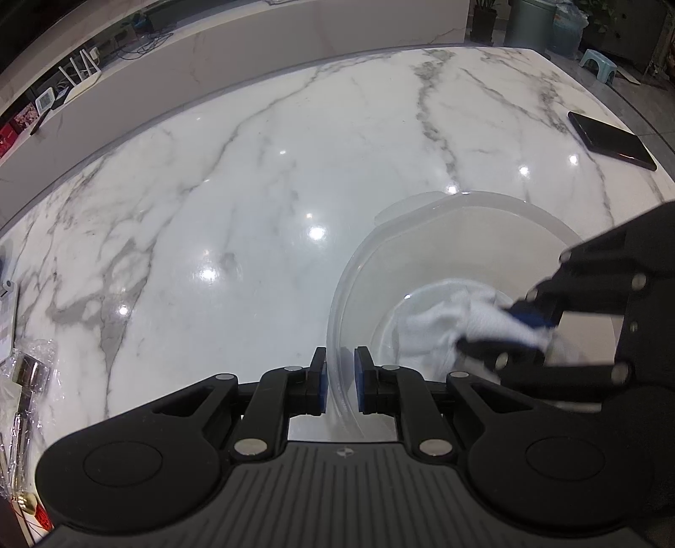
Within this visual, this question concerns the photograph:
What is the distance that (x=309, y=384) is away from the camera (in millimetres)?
107

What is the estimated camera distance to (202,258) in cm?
24.1

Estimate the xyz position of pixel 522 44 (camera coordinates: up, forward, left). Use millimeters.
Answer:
(1247, 1105, -941)

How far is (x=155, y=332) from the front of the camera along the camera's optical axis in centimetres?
21.5

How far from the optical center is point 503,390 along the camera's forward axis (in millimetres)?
83

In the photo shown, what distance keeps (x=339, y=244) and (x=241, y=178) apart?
4.85 inches

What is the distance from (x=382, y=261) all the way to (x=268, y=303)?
0.284 feet

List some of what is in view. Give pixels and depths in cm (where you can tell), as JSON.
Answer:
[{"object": "dark phone", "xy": [612, 141]}, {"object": "marble table", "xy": [253, 190], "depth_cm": 26.9}, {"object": "pale counter", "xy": [211, 47], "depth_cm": 89.5}]

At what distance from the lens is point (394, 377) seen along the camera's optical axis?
10.4cm

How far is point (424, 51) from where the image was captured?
0.389 metres

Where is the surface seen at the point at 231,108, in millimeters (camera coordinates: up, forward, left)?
(218, 338, 142)

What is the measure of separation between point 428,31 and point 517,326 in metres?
1.599

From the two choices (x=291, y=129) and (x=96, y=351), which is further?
(x=291, y=129)

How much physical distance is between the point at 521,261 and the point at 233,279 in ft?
0.679

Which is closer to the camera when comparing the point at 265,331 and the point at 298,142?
the point at 265,331

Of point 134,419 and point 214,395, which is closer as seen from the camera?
point 134,419

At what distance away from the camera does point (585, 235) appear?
0.231 meters

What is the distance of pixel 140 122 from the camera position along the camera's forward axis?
1.033m
